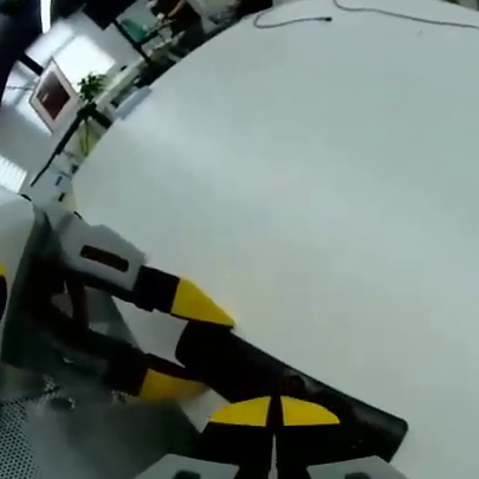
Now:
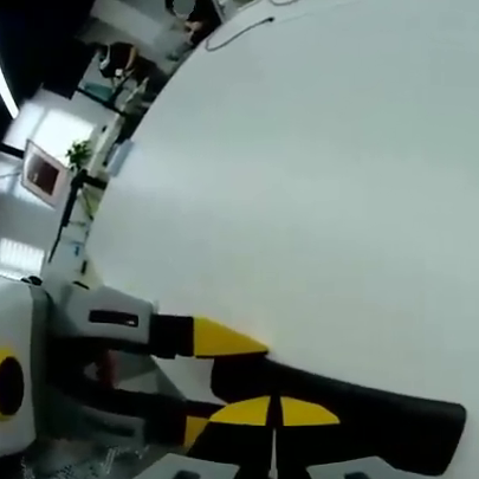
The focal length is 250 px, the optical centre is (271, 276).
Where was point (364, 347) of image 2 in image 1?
[324, 343]
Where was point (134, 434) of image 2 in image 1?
[94, 376]
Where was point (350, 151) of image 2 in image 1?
[360, 166]
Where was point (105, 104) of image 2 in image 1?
[134, 45]
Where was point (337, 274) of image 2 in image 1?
[316, 272]
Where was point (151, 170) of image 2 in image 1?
[162, 123]
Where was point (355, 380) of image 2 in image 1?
[308, 371]
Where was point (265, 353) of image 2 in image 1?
[231, 327]
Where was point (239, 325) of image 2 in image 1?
[210, 294]
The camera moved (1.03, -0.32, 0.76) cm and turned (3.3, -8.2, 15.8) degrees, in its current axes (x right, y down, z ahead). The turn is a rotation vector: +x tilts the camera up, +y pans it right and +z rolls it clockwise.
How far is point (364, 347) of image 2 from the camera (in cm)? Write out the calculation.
Same point in image 1: (324, 343)
Lens distortion: too large to triangulate
Depth by eye ≈ 12.1 cm
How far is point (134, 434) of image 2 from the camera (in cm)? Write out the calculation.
Same point in image 1: (94, 376)
Lens distortion: too large to triangulate
Depth by eye ≈ 9.8 cm
